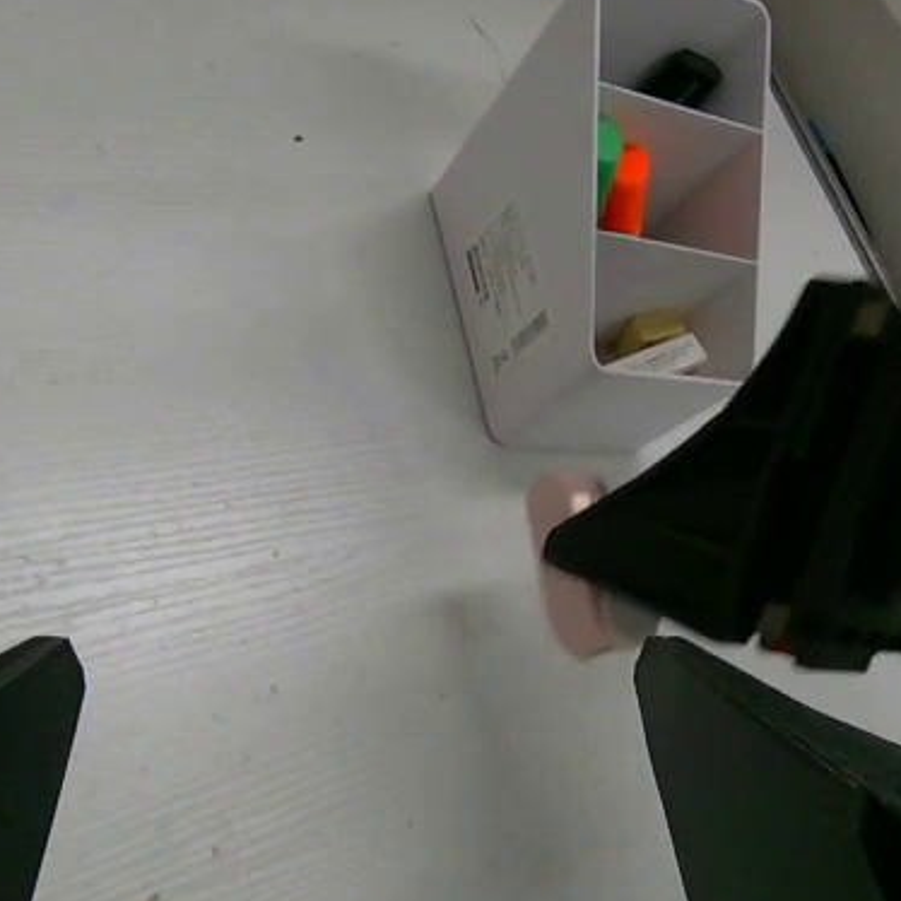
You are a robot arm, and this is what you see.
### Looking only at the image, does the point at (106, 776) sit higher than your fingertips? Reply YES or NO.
NO

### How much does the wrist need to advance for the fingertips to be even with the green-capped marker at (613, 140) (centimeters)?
approximately 26.9 cm

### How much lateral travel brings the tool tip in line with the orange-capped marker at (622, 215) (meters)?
right: 0.102 m

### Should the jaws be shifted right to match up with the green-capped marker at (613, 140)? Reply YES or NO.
YES

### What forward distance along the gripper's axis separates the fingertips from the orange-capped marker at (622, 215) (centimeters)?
approximately 27.0 cm

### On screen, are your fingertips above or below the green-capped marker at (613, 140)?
below

